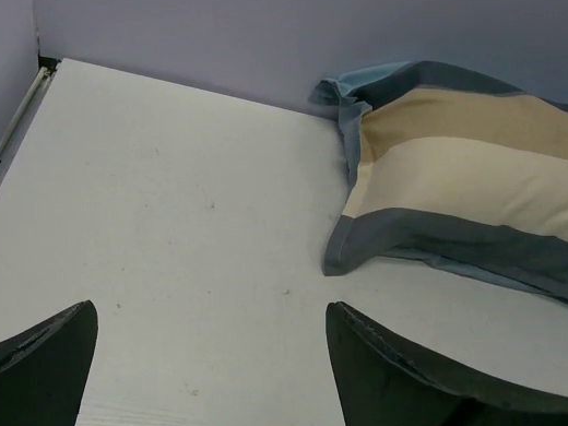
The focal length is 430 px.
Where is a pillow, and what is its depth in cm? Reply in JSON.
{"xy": [463, 161], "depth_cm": 57.0}
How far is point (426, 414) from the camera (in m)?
0.075
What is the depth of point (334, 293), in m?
0.587
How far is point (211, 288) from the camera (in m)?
0.543
